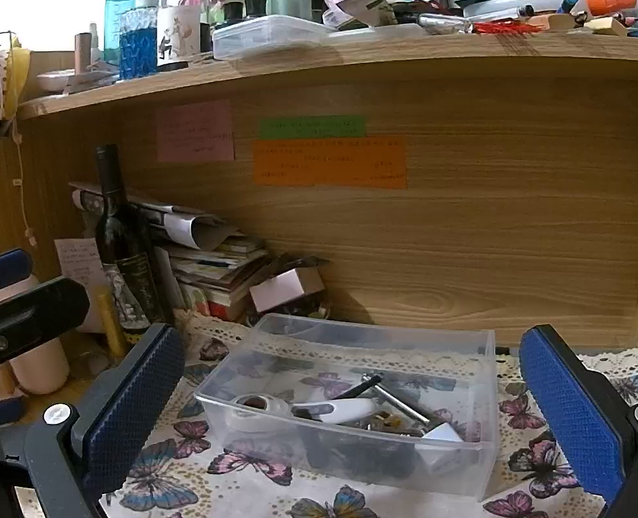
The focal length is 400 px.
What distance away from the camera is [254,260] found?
52.8 centimetres

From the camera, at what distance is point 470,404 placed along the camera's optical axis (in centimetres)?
38.6

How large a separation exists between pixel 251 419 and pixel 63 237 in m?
0.40

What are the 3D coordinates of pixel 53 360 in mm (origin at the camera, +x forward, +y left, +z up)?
(439, 355, -144)

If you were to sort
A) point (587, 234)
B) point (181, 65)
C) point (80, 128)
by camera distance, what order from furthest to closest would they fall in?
point (80, 128) > point (587, 234) > point (181, 65)

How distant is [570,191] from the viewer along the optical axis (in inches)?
15.47

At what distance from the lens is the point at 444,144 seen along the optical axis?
43.1 cm

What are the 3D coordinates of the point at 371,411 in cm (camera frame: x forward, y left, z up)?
(38.1, -5.0, -15.4)

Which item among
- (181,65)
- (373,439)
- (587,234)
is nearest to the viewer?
(373,439)

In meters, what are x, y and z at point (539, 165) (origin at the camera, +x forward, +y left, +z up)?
(0.397, -0.249, 0.103)

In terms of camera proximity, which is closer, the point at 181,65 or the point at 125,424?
the point at 125,424

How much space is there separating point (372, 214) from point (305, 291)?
12.7 cm

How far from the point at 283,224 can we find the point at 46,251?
1.149 feet

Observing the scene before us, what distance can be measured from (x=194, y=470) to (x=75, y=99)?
1.263 ft

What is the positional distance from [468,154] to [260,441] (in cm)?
37.2

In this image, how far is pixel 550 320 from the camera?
45.6 centimetres

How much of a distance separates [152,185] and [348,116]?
13.93 inches

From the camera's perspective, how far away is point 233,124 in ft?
1.71

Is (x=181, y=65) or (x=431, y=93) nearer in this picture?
(x=181, y=65)

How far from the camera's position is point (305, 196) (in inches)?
20.53

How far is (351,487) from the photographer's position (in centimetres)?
30.8

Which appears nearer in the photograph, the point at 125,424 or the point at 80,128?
the point at 125,424

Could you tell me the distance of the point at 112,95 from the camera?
317mm
